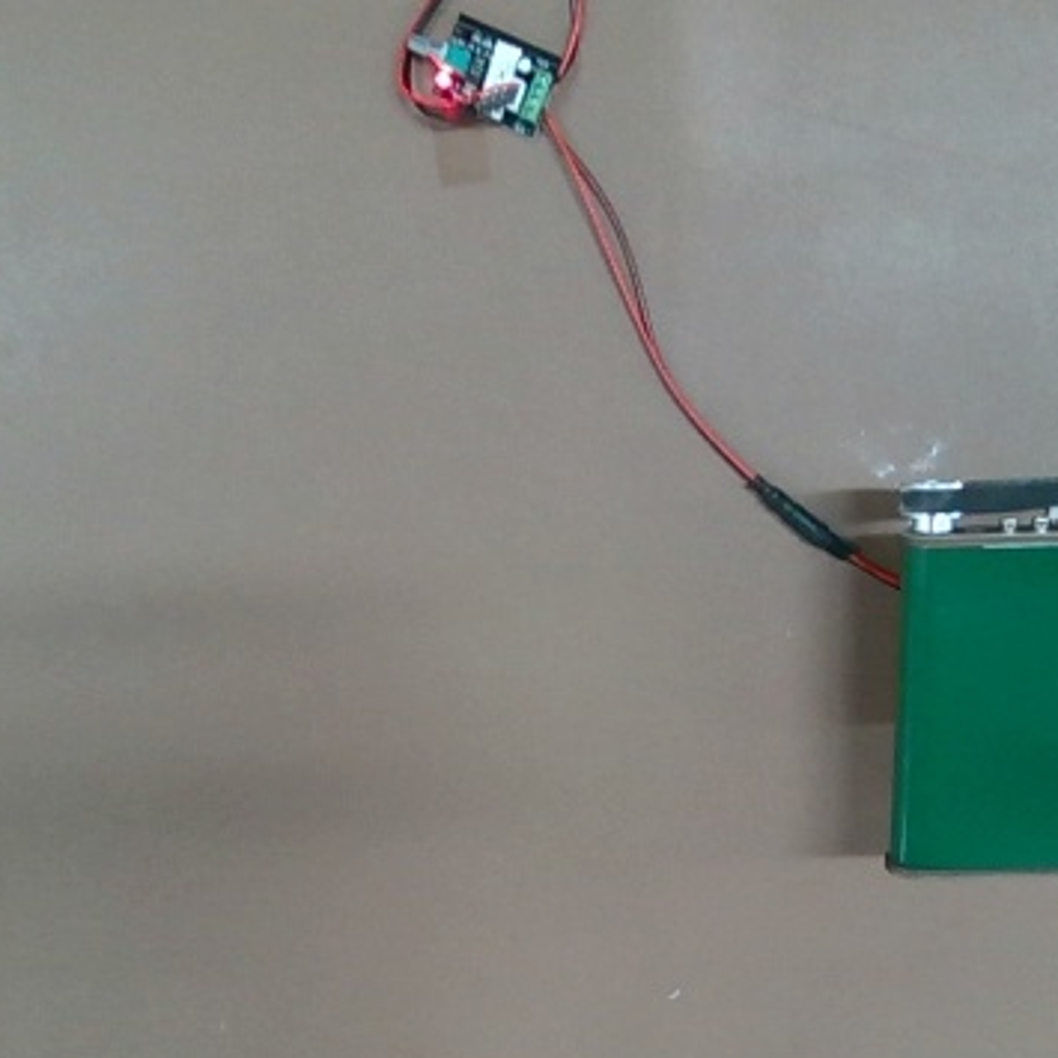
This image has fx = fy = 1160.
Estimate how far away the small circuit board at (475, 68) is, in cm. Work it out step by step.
Actual span ~ 5.4 cm
Opposite edges: (433, 50), (548, 99)
Span in pixels = sqrt((548 - 433)**2 + (99 - 50)**2) = 125 px
Depth = focal length * actual span / span in pixels = 1160 * 5.4 / 125 = 50.1 cm
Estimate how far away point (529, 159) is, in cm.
52.1
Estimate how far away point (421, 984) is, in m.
0.63
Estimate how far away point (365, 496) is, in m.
0.56
